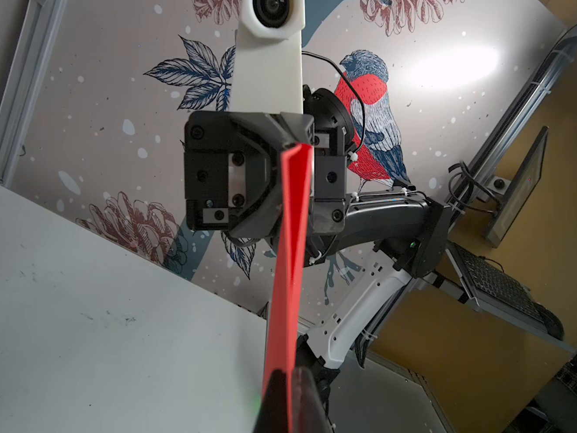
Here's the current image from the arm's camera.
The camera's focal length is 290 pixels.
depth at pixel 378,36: 0.67 metres
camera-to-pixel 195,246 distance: 0.80 metres
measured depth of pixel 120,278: 0.62 metres
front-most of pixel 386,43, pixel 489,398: pixel 386,43
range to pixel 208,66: 0.68 metres
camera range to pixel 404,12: 0.65 metres
